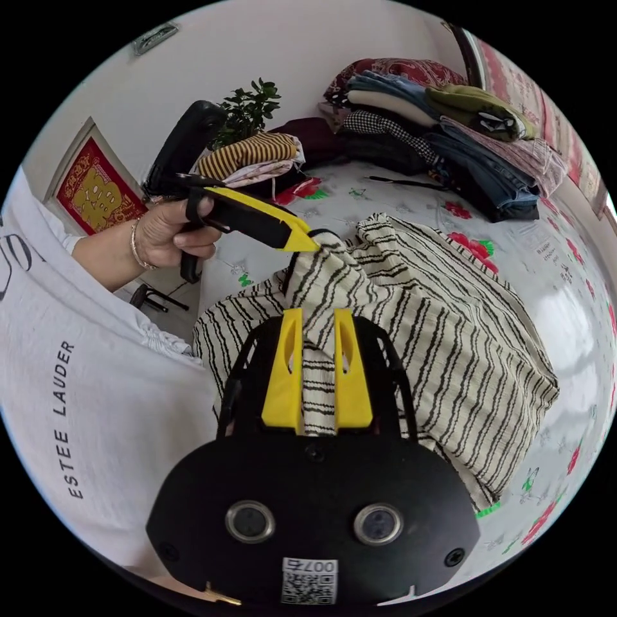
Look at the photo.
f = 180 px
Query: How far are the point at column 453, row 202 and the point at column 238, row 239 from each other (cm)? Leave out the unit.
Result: 73.8
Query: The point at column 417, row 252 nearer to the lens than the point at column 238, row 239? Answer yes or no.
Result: yes
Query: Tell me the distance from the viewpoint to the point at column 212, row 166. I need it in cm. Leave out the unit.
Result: 42.5
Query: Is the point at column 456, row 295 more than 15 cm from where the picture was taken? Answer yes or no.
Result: yes
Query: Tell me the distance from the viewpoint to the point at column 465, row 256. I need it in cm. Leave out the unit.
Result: 32.0
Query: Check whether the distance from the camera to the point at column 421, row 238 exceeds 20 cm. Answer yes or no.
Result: yes
